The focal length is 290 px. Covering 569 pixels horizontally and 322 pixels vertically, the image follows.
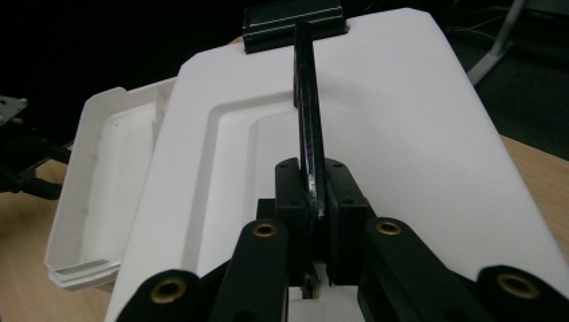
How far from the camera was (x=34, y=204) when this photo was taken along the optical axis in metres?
0.454

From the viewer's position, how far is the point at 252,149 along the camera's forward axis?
0.189 metres

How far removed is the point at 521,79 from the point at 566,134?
1.019 ft

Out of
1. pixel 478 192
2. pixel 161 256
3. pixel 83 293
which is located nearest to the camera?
pixel 478 192

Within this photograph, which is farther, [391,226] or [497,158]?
[497,158]

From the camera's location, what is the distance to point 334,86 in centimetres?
19.8

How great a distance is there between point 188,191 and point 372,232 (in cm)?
12.9

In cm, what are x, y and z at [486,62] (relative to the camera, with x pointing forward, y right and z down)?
(126.9, 88.8, -43.1)

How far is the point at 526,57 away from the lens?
128.0 centimetres

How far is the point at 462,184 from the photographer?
127 mm

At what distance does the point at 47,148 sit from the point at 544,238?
54.6 centimetres

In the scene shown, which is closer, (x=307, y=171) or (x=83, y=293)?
(x=307, y=171)

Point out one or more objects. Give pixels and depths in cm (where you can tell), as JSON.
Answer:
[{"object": "lid", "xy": [404, 134], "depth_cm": 16.4}, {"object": "box", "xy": [101, 188]}]

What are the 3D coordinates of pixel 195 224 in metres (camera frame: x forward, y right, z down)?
(0.162, -0.049, 0.036)

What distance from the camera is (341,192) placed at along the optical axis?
0.079 metres

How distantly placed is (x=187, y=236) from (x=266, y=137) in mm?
77

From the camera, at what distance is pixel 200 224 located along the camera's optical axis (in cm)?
16.4

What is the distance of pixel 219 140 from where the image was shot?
0.659 feet
